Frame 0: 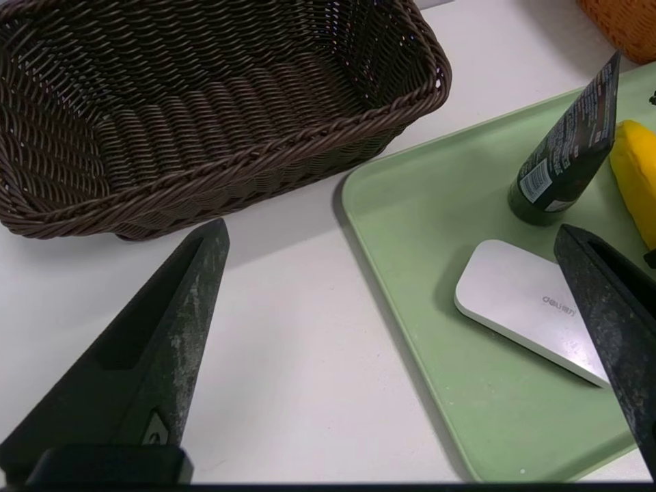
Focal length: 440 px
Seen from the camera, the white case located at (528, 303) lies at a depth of 0.289m.
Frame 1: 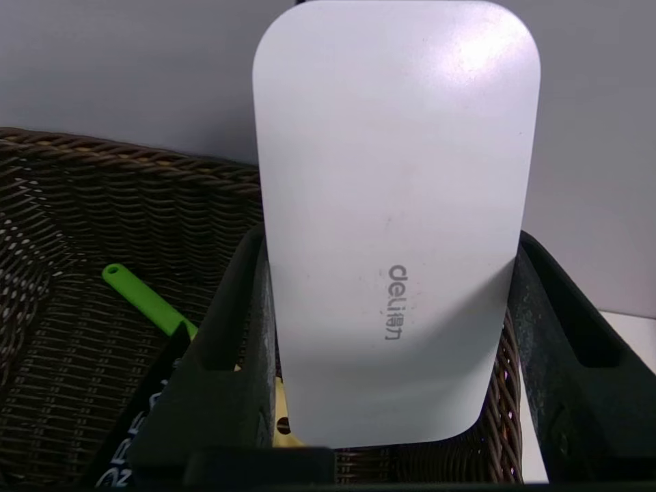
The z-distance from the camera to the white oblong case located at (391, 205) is 0.115m.
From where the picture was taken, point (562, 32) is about 0.152m away.
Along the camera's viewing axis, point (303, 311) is 0.130m out.
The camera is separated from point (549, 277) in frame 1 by 0.110m.
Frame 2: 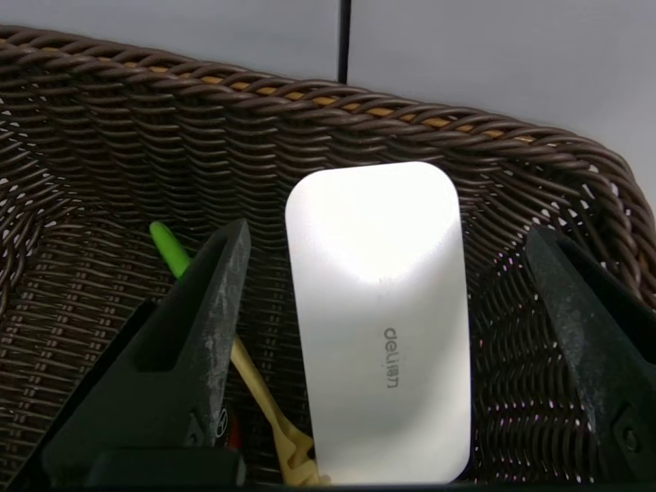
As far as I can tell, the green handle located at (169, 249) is 0.221m from the camera.
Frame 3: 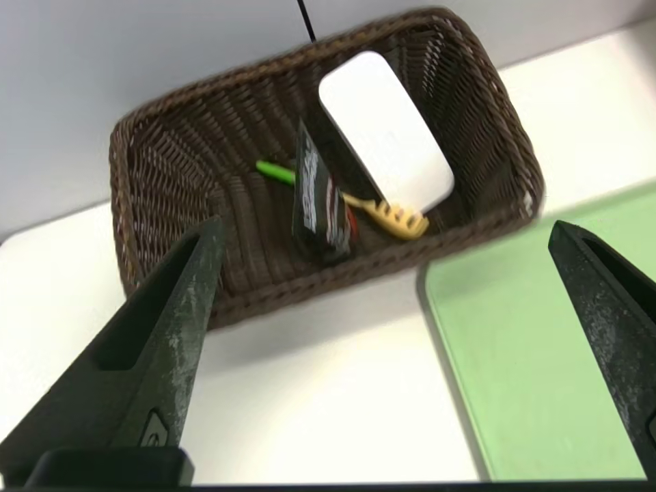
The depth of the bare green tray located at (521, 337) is 0.338m.
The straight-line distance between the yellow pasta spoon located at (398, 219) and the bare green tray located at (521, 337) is 0.136m.
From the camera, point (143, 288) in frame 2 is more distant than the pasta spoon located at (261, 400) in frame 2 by 0.034m.
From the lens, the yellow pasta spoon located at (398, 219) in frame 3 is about 0.363m away.
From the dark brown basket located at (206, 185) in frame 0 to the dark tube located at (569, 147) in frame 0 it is 0.226m.
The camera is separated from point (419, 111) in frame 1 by 0.106m.
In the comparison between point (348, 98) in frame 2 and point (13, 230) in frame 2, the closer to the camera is point (348, 98) in frame 2.
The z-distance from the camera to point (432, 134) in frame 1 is 0.108m.
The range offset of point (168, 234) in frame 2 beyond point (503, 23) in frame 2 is 0.096m.
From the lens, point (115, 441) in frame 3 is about 0.064m away.
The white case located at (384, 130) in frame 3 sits 0.351m from the camera.
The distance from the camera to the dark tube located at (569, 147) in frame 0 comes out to 0.270m.
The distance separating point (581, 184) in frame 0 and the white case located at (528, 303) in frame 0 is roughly 0.086m.
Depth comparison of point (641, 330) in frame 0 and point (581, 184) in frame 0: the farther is point (581, 184) in frame 0.
